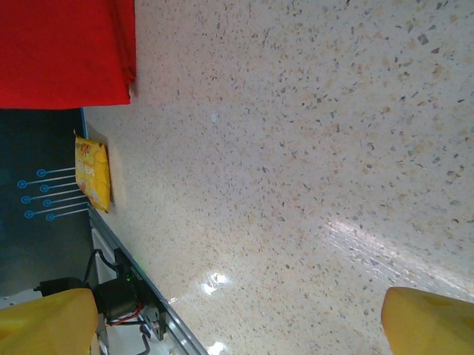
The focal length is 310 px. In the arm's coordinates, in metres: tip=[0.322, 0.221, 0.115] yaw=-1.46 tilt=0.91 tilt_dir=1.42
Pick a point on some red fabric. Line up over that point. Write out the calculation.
Red fabric: at (58, 54)
Where the gripper would land: (396, 223)
Offset right in the picture ≈ -0.344 m
Offset up in the picture ≈ 0.125 m
Picture right, in the arm's axes = (cos(yaw), sin(yaw)) = (cos(-1.46), sin(-1.46)) = (0.111, -0.994)
Picture up, in the arm's axes = (-sin(yaw), cos(yaw)) = (0.994, 0.111)
Move = offset right · picture right + offset up · picture up = -0.344 · (0.111, -0.994) + 0.125 · (0.994, 0.111) = (0.086, 0.356) m
Goal = tip + move = (0.322, 0.221) + (0.086, 0.356) = (0.408, 0.577) m
Distance to move = √(0.086² + 0.356²) = 0.366 m
Already lined up (within 0.02 m)? 0.366 ≥ 0.02, so no
